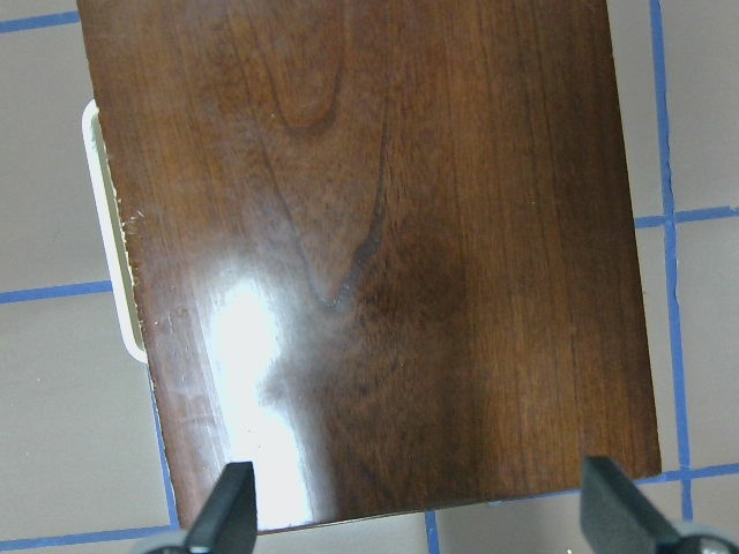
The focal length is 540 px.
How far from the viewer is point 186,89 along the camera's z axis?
0.886 ft

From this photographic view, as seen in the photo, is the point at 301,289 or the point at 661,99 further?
the point at 661,99

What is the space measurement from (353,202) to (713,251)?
1.236 ft

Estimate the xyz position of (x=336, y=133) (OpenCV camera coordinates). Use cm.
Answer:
(-1.8, -7.4, 27.2)

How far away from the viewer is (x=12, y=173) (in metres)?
0.489

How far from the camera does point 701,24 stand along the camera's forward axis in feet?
1.518

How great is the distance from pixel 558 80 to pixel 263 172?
15.5cm

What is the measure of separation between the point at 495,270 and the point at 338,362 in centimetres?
9.5

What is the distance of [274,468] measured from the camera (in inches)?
11.29

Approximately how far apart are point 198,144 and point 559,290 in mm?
200

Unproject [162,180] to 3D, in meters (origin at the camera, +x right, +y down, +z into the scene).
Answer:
(-0.108, -0.050, 0.274)

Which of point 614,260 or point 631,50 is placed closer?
point 614,260

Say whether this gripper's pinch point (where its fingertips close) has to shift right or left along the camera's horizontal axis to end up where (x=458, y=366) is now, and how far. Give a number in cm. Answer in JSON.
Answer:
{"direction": "right", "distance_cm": 3.3}

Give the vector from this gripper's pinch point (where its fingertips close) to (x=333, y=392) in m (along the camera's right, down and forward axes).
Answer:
(-0.033, 0.003, 0.123)

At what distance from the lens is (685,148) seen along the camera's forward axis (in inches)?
18.59

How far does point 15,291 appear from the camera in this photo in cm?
49.8

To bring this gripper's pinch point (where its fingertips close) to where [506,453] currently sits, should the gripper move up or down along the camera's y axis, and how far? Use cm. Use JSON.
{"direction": "down", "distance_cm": 3.5}

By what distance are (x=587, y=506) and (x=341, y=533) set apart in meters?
0.420

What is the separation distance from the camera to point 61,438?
1.670 ft

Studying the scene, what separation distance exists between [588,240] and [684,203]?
26.7 cm

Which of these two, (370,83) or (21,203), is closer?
(370,83)

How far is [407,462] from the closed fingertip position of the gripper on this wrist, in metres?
0.133

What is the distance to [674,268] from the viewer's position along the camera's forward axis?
481mm

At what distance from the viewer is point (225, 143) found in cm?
27.2

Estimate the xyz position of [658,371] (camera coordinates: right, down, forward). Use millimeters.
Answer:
(262, 84, 491)
